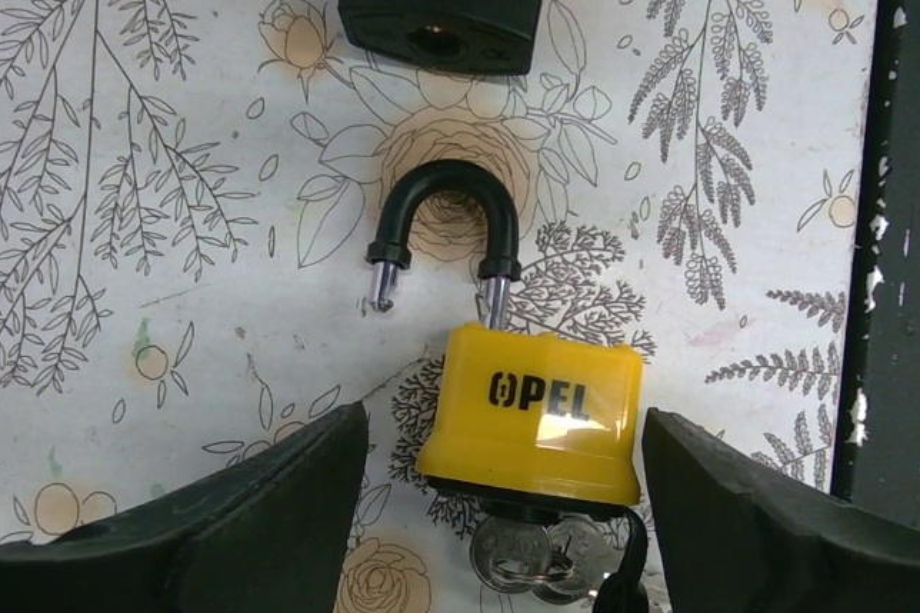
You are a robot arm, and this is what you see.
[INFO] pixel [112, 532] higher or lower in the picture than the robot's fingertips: Lower.
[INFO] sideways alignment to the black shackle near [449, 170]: Left: 0.5 inches.
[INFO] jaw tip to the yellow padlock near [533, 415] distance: 0.8 inches.
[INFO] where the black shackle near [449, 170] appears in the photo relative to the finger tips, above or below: Above.
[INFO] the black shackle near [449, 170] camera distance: 5.8 inches.
